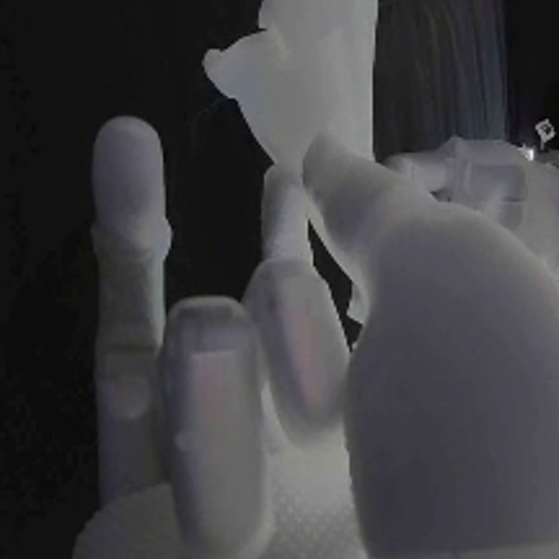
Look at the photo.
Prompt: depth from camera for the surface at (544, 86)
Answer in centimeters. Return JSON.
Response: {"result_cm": 189.0}

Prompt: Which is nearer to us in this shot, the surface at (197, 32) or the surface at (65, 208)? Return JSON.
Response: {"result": "surface at (65, 208)"}

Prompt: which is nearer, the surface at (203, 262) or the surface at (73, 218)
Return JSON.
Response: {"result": "surface at (73, 218)"}

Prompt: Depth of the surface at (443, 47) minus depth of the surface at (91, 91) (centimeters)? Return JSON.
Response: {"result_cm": 82.4}

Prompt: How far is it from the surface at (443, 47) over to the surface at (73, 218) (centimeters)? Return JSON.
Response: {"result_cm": 148.6}

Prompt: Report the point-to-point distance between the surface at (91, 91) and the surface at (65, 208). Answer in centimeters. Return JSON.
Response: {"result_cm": 13.7}

